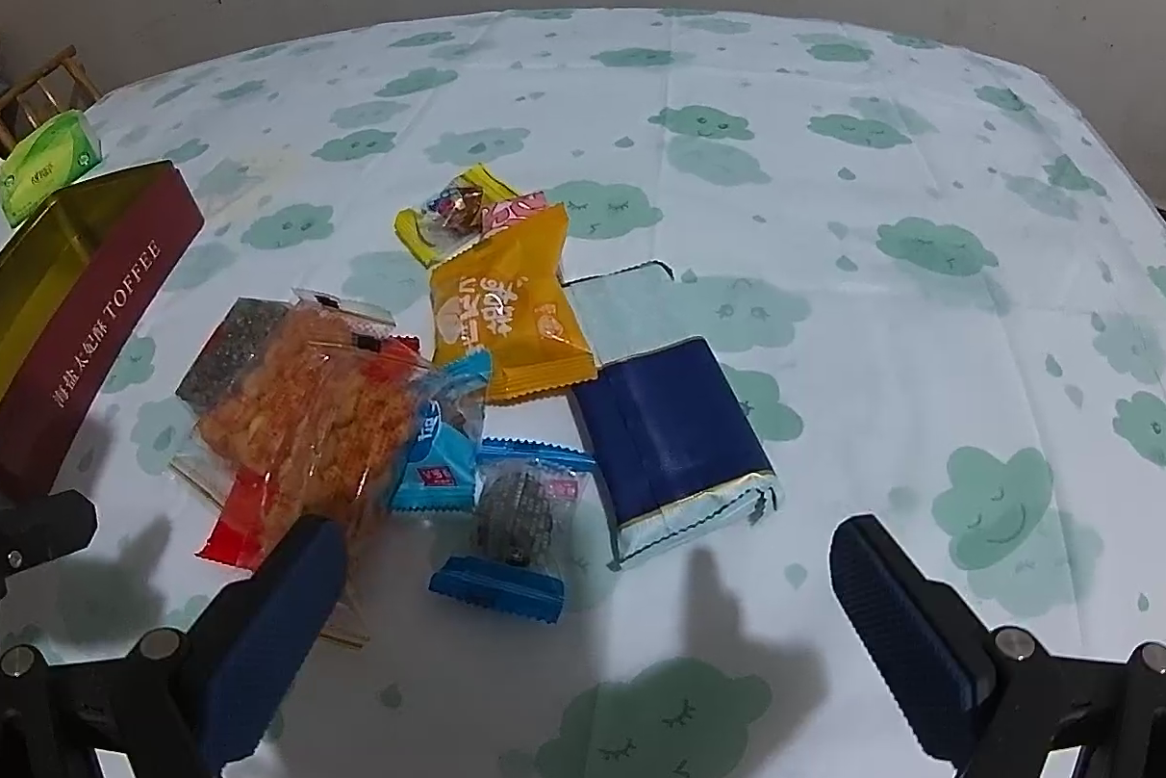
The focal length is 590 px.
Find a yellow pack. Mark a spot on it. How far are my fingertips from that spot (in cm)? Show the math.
Where the fingertips would meet: pixel (590, 506), depth ≈ 12.9 cm
Yellow pack: pixel (506, 302), depth ≈ 21.9 cm
Ahead = object depth − fingertip depth = 21.9 − 12.9 = 9.0 cm
Right of the fingertips ≈ -3.0 cm
Down from the fingertips ≈ -5.1 cm
Straight-line distance = √(ahead² + right² + down²) = √(9.0² + (-3.0)² + (-5.1)²) = 10.8 cm
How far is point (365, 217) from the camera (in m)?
0.319
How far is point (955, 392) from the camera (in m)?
0.213
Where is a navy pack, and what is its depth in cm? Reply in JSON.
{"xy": [665, 432], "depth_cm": 19.7}
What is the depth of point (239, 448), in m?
0.186
